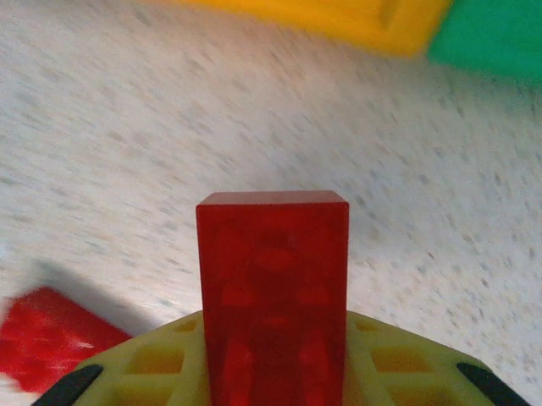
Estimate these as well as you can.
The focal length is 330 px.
| depth at point (230,125) | 0.142 meters |
| 3D distance between point (464,284) and the red lego near (273,288) | 0.110 meters |
| depth reading for the red lego near (273,288) | 0.073 meters |
| viewer distance to point (125,92) | 0.143 meters |
